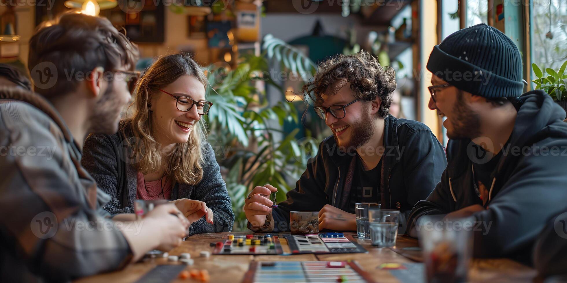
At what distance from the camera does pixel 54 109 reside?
1.06 meters

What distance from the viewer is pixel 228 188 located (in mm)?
3287

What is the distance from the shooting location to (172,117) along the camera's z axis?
2.07 m

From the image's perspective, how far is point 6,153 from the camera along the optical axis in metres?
0.88

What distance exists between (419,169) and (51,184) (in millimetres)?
1419

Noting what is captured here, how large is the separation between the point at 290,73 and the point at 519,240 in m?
3.82

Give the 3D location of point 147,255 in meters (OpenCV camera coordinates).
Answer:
(-0.35, 0.30, 1.14)

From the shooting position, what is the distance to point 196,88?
2127 millimetres

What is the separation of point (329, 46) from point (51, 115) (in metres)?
6.01

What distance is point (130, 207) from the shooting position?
6.14ft

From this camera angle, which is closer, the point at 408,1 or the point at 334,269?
the point at 334,269

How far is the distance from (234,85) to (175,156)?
1.60 meters

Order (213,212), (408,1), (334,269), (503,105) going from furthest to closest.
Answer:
1. (408,1)
2. (213,212)
3. (503,105)
4. (334,269)

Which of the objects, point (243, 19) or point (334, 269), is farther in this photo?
point (243, 19)

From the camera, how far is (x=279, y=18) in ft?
22.3

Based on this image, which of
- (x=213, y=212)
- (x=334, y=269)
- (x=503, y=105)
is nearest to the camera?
(x=334, y=269)

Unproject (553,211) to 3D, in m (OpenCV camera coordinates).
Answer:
(0.66, 0.17, 1.06)

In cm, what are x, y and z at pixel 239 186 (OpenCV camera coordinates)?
(-33, 34, 326)

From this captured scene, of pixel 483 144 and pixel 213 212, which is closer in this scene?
pixel 483 144

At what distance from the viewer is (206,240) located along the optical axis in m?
1.47

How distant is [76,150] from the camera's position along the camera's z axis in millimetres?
1088

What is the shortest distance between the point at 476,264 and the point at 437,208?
55cm

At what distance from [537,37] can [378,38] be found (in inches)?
141
